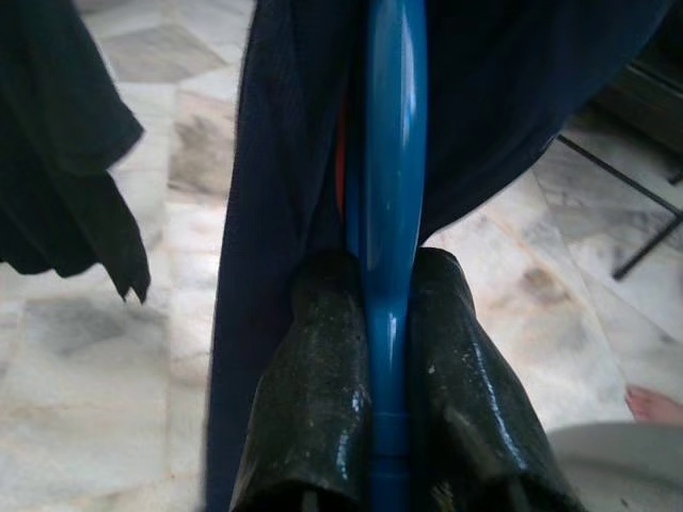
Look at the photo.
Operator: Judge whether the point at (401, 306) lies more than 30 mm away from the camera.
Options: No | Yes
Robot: Yes
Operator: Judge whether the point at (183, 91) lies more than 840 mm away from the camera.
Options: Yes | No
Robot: Yes
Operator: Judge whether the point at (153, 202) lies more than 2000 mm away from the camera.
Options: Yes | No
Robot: No
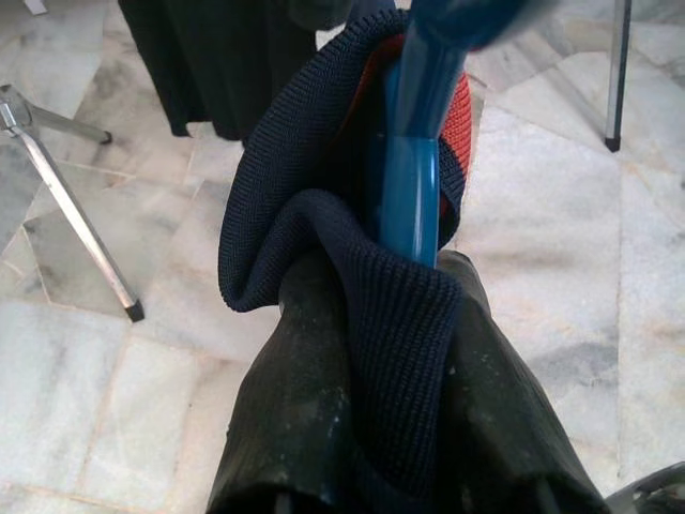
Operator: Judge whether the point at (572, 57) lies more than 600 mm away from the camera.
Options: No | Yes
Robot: Yes
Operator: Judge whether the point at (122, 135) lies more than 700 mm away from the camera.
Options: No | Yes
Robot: Yes
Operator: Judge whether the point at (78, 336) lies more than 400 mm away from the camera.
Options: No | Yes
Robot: Yes
